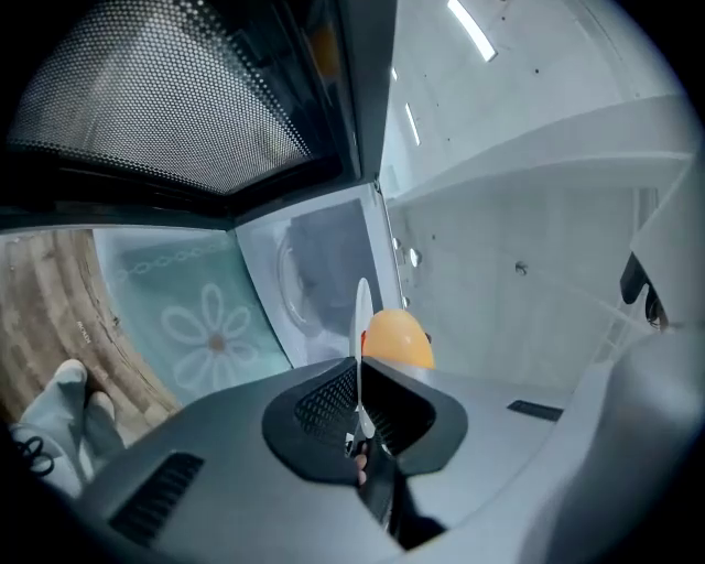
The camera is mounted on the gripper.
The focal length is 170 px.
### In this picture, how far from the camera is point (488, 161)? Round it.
Point (488, 161) sits 36 inches from the camera.

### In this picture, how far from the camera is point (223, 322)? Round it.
Point (223, 322) sits 7 inches from the camera.

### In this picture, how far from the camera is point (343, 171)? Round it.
Point (343, 171) sits 6 inches from the camera.

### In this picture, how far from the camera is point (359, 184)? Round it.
Point (359, 184) sits 7 inches from the camera.

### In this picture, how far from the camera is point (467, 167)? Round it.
Point (467, 167) sits 46 inches from the camera.

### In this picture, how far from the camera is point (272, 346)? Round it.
Point (272, 346) sits 11 inches from the camera.

